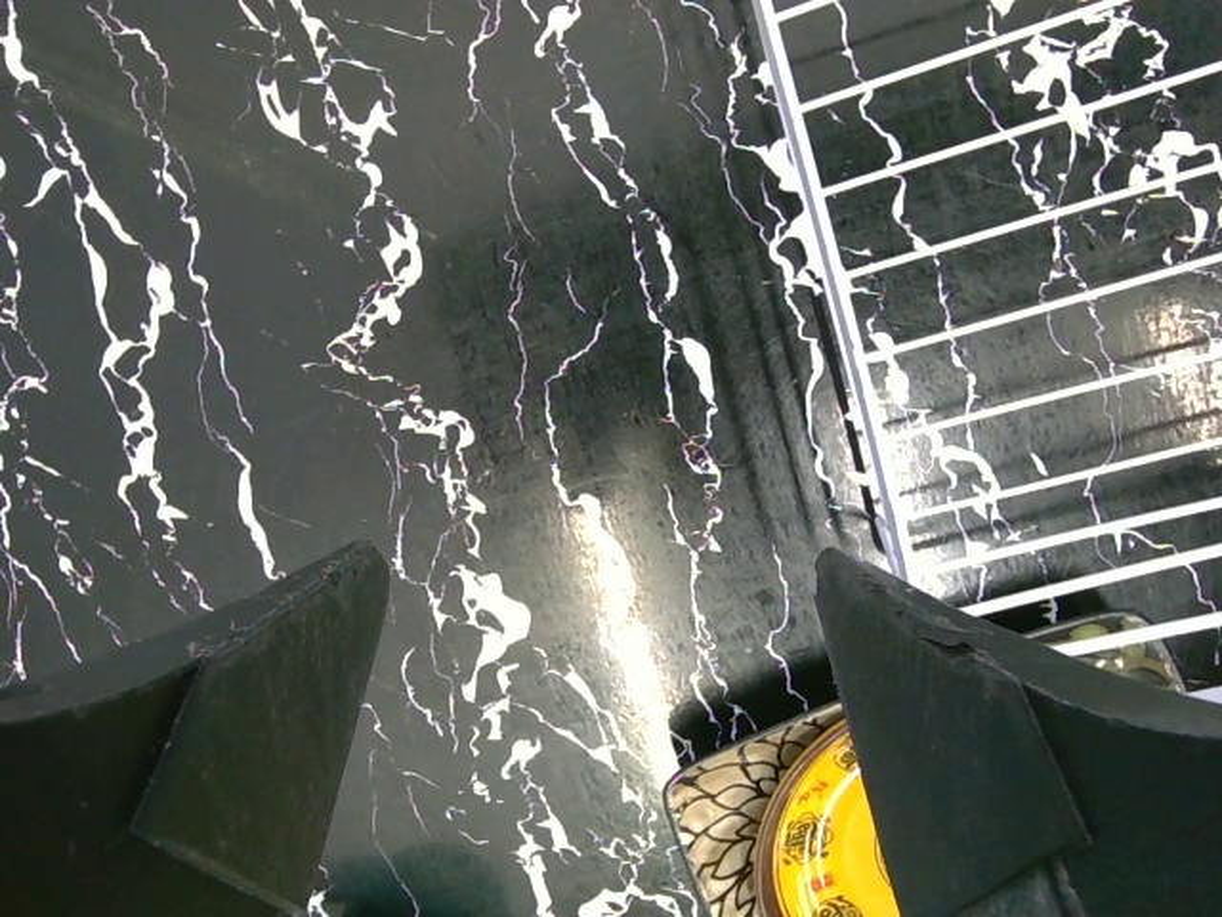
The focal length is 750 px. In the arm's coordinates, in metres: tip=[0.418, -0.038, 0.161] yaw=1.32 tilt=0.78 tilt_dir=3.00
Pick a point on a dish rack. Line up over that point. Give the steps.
Dish rack: pixel (955, 287)
Going straight down, the gripper lands at: (647, 481)
Error right in the picture ≈ 0.113 m
Error up in the picture ≈ 0.074 m
Picture right, in the arm's axes = (cos(yaw), sin(yaw)) = (cos(1.32), sin(1.32)) = (0.248, 0.969)
Picture up, in the arm's axes = (-sin(yaw), cos(yaw)) = (-0.969, 0.248)
Move = error right × picture right + error up × picture up = 0.113 × (0.248, 0.969) + 0.074 × (-0.969, 0.248) = (-0.044, 0.128) m
Goal = tip + move = (0.418, -0.038) + (-0.044, 0.128) = (0.374, 0.090) m
Distance to move = √((-0.044)² + 0.128²) = 0.135 m
Lined up before moving (within 0.02 m)? 0.135 ≥ 0.02, so no
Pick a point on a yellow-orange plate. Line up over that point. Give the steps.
Yellow-orange plate: pixel (802, 862)
Going straight down, the gripper lands at: (647, 481)
Error right in the picture ≈ 0.064 m
Error up in the picture ≈ -0.148 m
Picture right, in the arm's axes = (cos(yaw), sin(yaw)) = (cos(1.32), sin(1.32)) = (0.248, 0.969)
Picture up, in the arm's axes = (-sin(yaw), cos(yaw)) = (-0.969, 0.248)
Move = error right × picture right + error up × picture up = 0.064 × (0.248, 0.969) + (-0.148) × (-0.969, 0.248) = (0.159, 0.025) m
Goal = tip + move = (0.418, -0.038) + (0.159, 0.025) = (0.577, -0.013) m
Distance to move = √(0.159² + 0.025²) = 0.161 m
Lined up before moving (within 0.02 m)? 0.161 ≥ 0.02, so no
